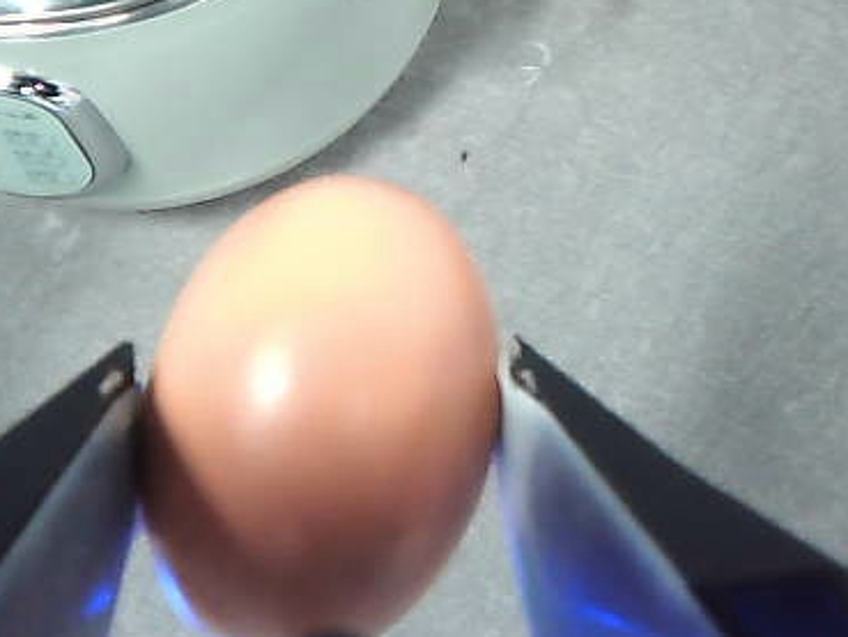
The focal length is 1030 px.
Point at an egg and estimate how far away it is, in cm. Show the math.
Pixel: (325, 408)
Edges: (155, 361), (486, 472)
Size in pixels = sqrt((486 - 155)^2 + (472 - 361)^2) = 349 px
Physical size: about 3.9 cm
Depth = focal length * physical size / size in pixels = 1030 * 3.9 / 349 = 11.5 cm
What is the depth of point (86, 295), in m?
0.41
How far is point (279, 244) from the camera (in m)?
0.12
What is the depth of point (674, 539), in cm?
8.5
